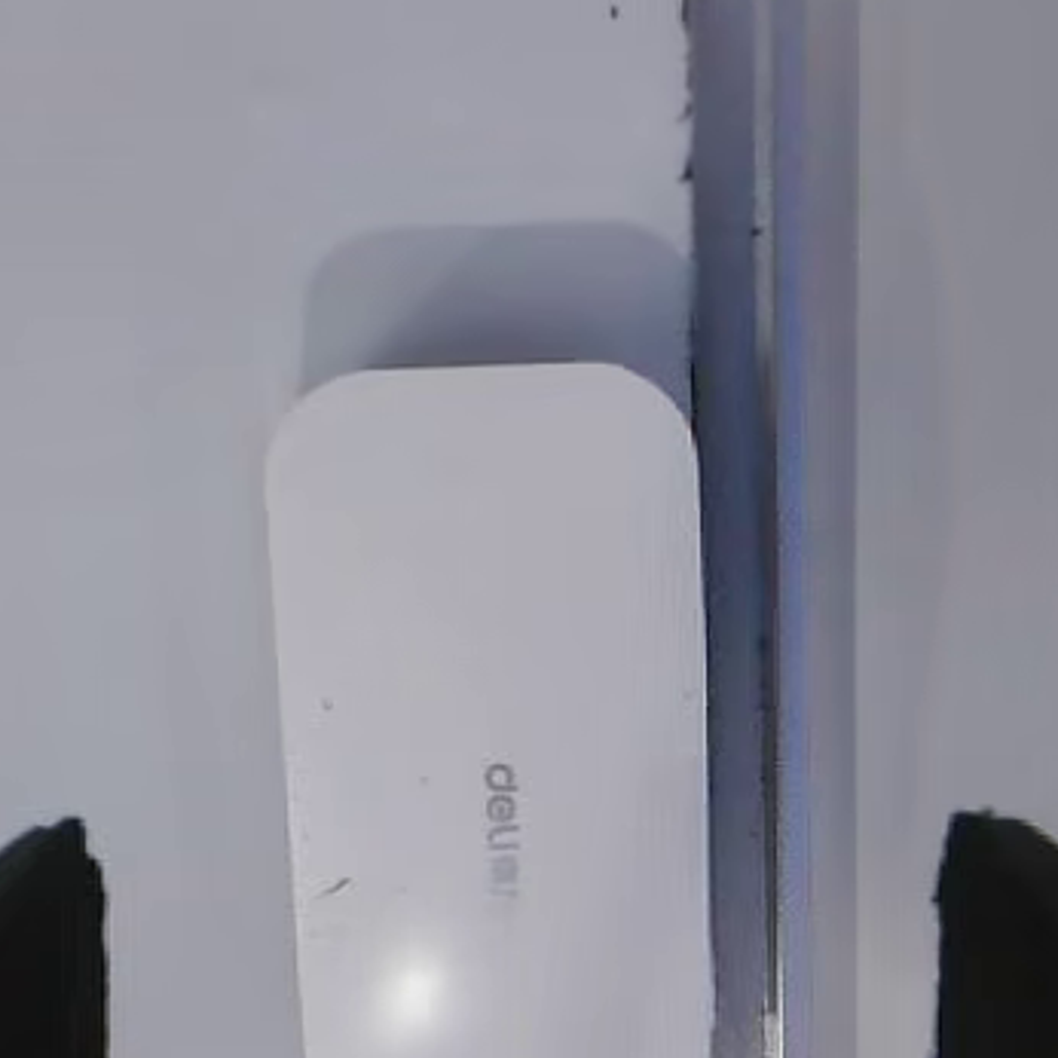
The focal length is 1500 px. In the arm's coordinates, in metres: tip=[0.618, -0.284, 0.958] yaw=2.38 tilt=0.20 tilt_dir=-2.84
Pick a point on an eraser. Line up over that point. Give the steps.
Eraser: pixel (490, 784)
Going straight down, the gripper lands at: (430, 581)
Offset right in the picture: about 0.008 m
Offset up in the picture: about -0.033 m
Picture right, in the arm's axes = (cos(yaw), sin(yaw)) = (cos(2.38), sin(2.38)) = (-0.724, 0.690)
Picture up, in the arm's axes = (-sin(yaw), cos(yaw)) = (-0.690, -0.724)
Move = offset right * picture right + offset up * picture up = 0.008 * (-0.724, 0.690) + (-0.033) * (-0.690, -0.724) = (0.017, 0.029) m
Target = tip + move = (0.618, -0.284) + (0.017, 0.029) = (0.635, -0.255) m
Length of the move = sqrt(0.017^2 + 0.029^2) = 0.034 m
Already lined up (within 0.02 m)? 0.034 >= 0.02, so no
